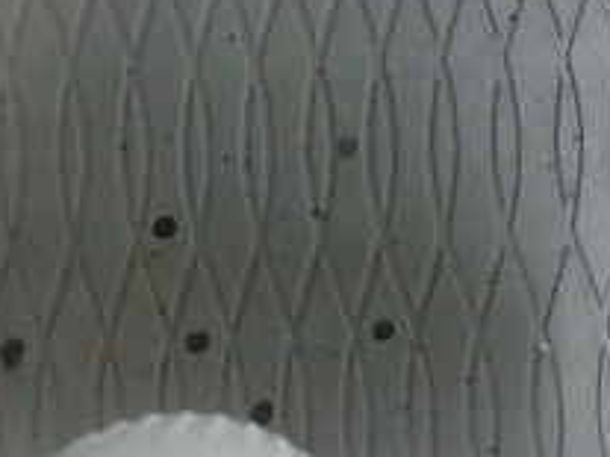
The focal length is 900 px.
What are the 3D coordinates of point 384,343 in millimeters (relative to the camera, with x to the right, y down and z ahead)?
(13, 19, 147)

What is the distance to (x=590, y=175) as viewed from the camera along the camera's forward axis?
0.14 m

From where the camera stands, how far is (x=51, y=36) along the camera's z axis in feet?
0.47

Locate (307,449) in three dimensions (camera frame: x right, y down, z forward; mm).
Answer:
(1, 36, 147)

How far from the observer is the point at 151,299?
5.77 inches

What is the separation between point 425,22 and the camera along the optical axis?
0.14 m

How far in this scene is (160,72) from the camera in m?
0.14

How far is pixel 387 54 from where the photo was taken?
14.4 centimetres

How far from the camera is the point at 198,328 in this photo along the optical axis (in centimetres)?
14.7

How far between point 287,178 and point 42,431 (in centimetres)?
5.6

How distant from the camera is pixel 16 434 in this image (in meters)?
0.15

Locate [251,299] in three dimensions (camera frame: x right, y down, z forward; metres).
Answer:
(-0.009, 0.011, 0.147)

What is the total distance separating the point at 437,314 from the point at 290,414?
29 millimetres

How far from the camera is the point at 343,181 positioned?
146 millimetres

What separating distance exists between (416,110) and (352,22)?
18 millimetres

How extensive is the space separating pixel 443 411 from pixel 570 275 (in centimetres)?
3.0

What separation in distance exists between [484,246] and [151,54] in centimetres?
6.2

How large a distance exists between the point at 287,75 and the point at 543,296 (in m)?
0.06
